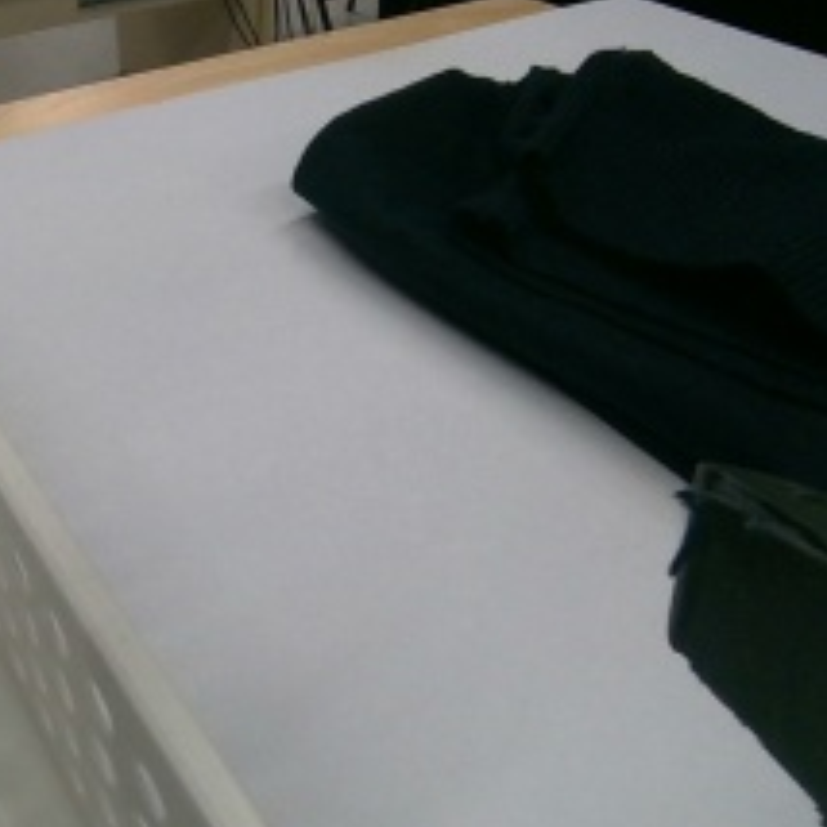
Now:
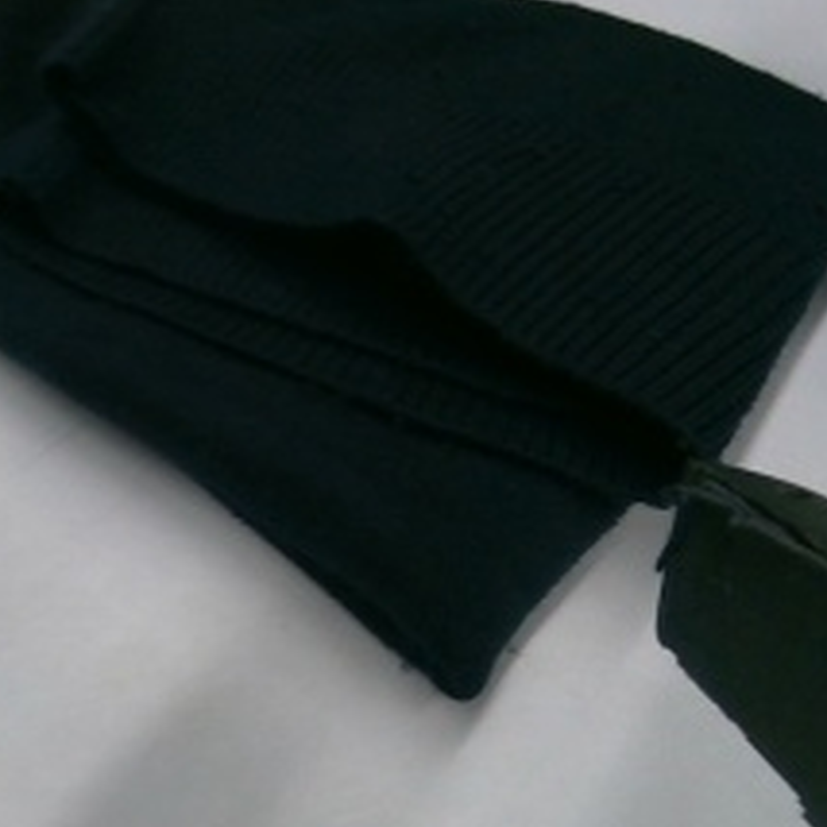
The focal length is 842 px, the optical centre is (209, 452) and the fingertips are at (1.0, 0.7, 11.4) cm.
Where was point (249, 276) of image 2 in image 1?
[638, 298]
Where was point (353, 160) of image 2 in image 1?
[721, 232]
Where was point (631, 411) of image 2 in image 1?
out of view
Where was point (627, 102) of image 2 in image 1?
out of view
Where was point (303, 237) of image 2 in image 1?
[682, 276]
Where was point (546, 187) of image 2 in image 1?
out of view
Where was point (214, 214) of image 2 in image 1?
[614, 257]
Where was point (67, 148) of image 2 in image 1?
[519, 204]
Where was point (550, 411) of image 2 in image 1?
out of view
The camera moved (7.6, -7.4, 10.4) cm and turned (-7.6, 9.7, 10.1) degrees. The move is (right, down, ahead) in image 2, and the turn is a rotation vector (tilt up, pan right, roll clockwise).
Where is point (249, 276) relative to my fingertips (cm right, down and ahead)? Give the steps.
Match in image 1: (638, 298)
Lens distortion: small
With the camera's turn undone = (638, 298) rotated by (7.6, -9.7, -10.1) degrees = (443, 134)
Parallax in x = 443 - 249 = 194 px
Pixels from centre = 443 - 209 = 234 px
Depth = (focal length * move right - pixels from centre * move ahead) / parallax = (842 * 7.6 - 234 * 10.4) / 194 = (6399.2 - 2433.6) / 194 = 3965.6 / 194 = 20.4 cm
Right of the camera = (x - centre x) * depth / focal length = (249 - 209) * 20.4 / 842 = 1.0 cm
Down from the camera = (y - centre y) * depth / focal length = (276 - 452) * 20.4 / 842 = -4.3 cm
Offset = (right, down, depth) - fingertips = (1.0, -4.3, 20.4) - (1.0, 0.7, 11.4) = (0.0, -5.0, 9.0) cm
Between the fingers? no
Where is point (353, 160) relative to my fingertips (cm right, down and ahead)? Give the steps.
Match in image 1: (721, 232)
Lens distortion: small
With the camera's turn undone = (721, 232) rotated by (7.6, -9.7, -10.1) degrees = (509, 58)
Parallax in x = 509 - 353 = 156 px
Pixels from centre = 509 - 209 = 300 px
Depth = (focal length * move right - pixels from centre * move ahead) / parallax = (842 * 7.6 - 300 * 10.4) / 156 = (6399.2 - 3120) / 156 = 3279.2 / 156 = 21.0 cm
Right of the camera = (x - centre x) * depth / focal length = (353 - 209) * 21.0 / 842 = 3.6 cm
Down from the camera = (y - centre y) * depth / focal length = (160 - 452) * 21.0 / 842 = -7.3 cm
Offset = (right, down, depth) - fingertips = (3.6, -7.3, 21.0) - (1.0, 0.7, 11.4) = (2.6, -8.0, 9.6) cm
Between the fingers? no
